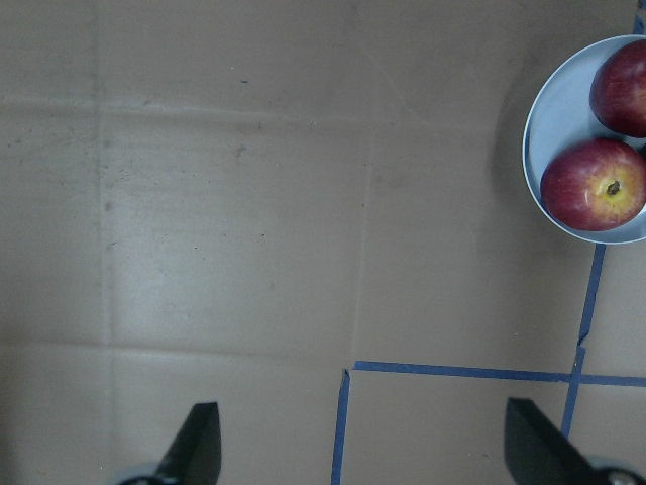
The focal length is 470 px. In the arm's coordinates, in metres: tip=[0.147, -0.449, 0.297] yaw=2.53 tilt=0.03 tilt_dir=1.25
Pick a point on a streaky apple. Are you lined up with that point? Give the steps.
Streaky apple: at (593, 186)
Going straight down, the gripper lands at: (337, 263)
Gap right in the picture ≈ 0.206 m
Gap up in the picture ≈ 0.071 m
Picture right, in the arm's axes = (cos(yaw), sin(yaw)) = (cos(2.53), sin(2.53)) = (-0.819, 0.574)
Picture up, in the arm's axes = (-sin(yaw), cos(yaw)) = (-0.574, -0.819)
Move = gap right * picture right + gap up * picture up = 0.206 * (-0.819, 0.574) + 0.071 * (-0.574, -0.819) = (-0.209, 0.060) m
New position = tip + move = (0.147, -0.449) + (-0.209, 0.060) = (-0.062, -0.389) m
Length of the move = sqrt((-0.209)^2 + 0.060^2) = 0.217 m
Lined up (within 0.02 m)? 0.217 >= 0.02, so no
